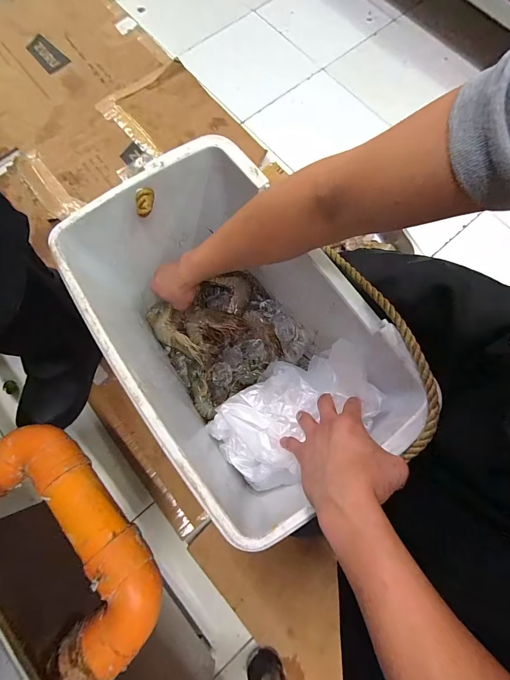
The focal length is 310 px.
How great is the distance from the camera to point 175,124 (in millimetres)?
825

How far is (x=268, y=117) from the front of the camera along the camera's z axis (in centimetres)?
83.4

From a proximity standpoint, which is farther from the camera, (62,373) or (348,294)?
(62,373)

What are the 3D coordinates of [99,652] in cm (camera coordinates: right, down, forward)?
(-15.3, 30.8, 30.8)

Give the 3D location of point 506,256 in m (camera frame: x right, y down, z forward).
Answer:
(0.347, -0.115, 0.431)

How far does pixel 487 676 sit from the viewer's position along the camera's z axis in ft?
0.603

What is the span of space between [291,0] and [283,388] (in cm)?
117.4

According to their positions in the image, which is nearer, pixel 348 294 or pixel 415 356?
pixel 415 356

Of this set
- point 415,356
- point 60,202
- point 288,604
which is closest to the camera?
point 415,356

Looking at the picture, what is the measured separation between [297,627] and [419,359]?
0.553 m

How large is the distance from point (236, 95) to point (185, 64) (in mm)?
162

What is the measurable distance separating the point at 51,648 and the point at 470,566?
448 mm

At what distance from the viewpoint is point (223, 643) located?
560 mm

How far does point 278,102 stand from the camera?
0.838m

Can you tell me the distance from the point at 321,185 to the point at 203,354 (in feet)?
1.235

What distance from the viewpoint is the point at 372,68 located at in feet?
2.884

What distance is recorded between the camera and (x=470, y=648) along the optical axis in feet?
0.636

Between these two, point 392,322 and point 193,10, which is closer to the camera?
point 392,322

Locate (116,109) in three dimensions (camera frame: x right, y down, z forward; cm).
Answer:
(-36.7, -60.9, 82.6)

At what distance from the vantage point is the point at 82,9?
914mm

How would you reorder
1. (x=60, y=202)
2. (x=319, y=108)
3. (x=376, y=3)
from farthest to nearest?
(x=376, y=3)
(x=319, y=108)
(x=60, y=202)

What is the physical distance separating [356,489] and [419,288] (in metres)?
0.256

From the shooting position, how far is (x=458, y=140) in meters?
0.196
